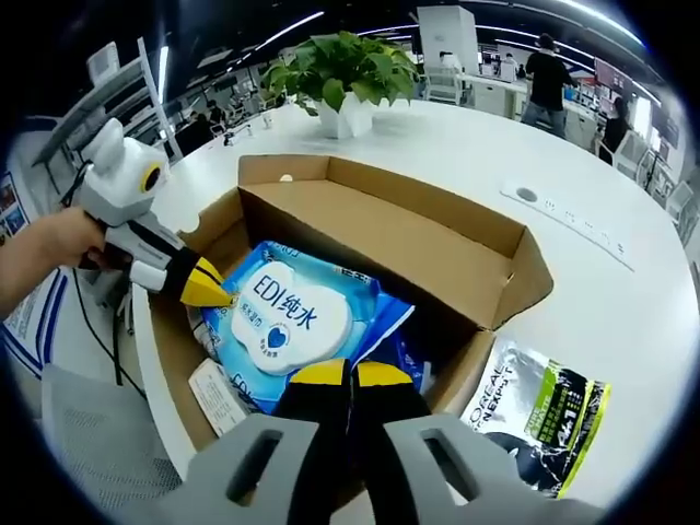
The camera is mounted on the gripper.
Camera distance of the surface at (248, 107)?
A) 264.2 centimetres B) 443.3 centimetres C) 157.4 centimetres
B

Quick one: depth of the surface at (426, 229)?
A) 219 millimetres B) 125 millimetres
A

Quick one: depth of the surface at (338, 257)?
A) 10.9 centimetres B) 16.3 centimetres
B

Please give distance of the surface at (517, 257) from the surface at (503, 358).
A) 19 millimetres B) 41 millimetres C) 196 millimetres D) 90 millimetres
D

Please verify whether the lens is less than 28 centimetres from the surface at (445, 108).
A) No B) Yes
A

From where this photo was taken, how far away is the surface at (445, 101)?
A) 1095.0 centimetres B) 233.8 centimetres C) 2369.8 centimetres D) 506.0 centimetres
B

